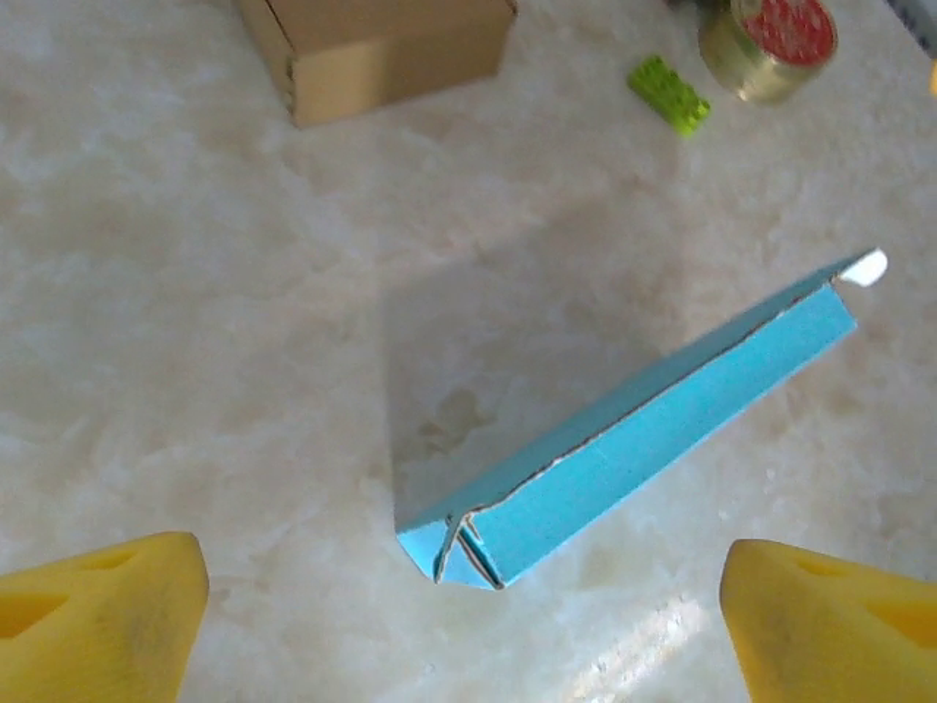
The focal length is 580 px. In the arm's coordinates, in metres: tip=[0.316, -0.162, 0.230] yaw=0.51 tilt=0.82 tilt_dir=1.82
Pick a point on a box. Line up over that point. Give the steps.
Box: at (644, 425)
Spot straight below the gripper: (348, 556)
Error right in the picture ≈ 0.090 m
Error up in the picture ≈ 0.046 m
Picture right, in the arm's axes = (cos(yaw), sin(yaw)) = (cos(0.51), sin(0.51)) = (0.873, 0.488)
Picture up, in the arm's axes = (-sin(yaw), cos(yaw)) = (-0.488, 0.873)
Move = error right × picture right + error up × picture up = 0.090 × (0.873, 0.488) + 0.046 × (-0.488, 0.873) = (0.056, 0.084) m
Target = tip + move = (0.316, -0.162) + (0.056, 0.084) = (0.372, -0.078) m
Length of the move = √(0.056² + 0.084²) = 0.101 m
Lined up before moving (within 0.02 m)? 0.101 ≥ 0.02, so no
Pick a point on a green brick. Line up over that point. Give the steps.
Green brick: at (669, 93)
Spot straight below the gripper: (348, 556)
Error right in the picture ≈ 0.211 m
Error up in the picture ≈ 0.329 m
Picture right, in the arm's axes = (cos(yaw), sin(yaw)) = (cos(0.51), sin(0.51)) = (0.873, 0.488)
Picture up, in the arm's axes = (-sin(yaw), cos(yaw)) = (-0.488, 0.873)
Move = error right × picture right + error up × picture up = 0.211 × (0.873, 0.488) + 0.329 × (-0.488, 0.873) = (0.024, 0.390) m
Target = tip + move = (0.316, -0.162) + (0.024, 0.390) = (0.340, 0.228) m
Length of the move = √(0.024² + 0.390²) = 0.391 m
Lined up before moving (within 0.02 m)? 0.391 ≥ 0.02, so no
